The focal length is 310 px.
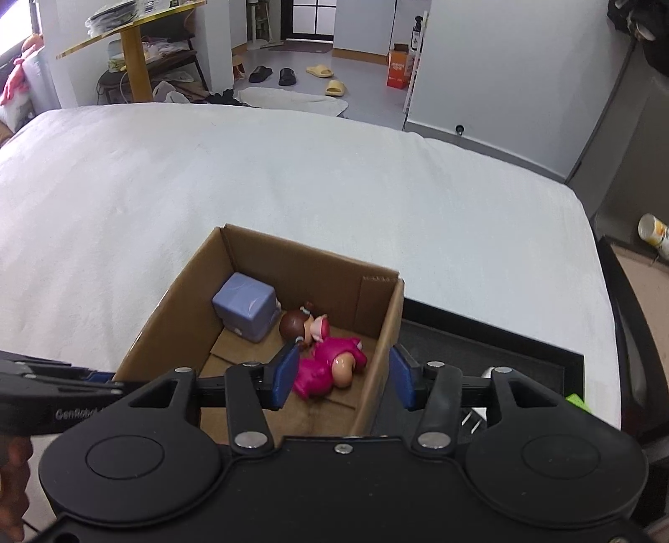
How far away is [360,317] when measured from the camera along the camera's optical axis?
0.838 feet

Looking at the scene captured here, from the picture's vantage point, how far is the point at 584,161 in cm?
110.6

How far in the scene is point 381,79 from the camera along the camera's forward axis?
1.834 metres

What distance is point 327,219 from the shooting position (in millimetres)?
384

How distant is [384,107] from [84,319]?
67.54 inches

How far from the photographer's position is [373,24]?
182.6 cm

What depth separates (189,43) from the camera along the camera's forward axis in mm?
1113

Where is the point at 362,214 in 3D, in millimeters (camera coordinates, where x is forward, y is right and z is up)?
(394, 23, 80)

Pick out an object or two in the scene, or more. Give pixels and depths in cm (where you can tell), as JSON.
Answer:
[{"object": "brown-haired doll", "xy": [301, 326], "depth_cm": 25.4}, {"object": "open cardboard box", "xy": [176, 309], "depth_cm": 20.3}, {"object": "bottle", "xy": [654, 232]}, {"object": "lavender cube", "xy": [247, 305], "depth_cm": 24.2}, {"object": "black tray", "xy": [494, 347], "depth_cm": 28.9}, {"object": "pink figurine", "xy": [330, 370], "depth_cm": 22.9}]

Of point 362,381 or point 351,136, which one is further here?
point 351,136

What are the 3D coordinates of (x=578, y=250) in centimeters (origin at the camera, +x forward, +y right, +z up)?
(38.8, 36.8, 4.1)

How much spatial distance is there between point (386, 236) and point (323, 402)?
0.701 ft

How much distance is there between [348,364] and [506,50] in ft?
4.718

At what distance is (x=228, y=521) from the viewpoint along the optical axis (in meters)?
0.035

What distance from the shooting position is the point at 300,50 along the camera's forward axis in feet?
7.198

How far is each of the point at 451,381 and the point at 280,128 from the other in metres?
0.546

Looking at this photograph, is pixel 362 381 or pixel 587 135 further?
pixel 587 135

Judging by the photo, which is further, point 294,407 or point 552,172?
point 552,172
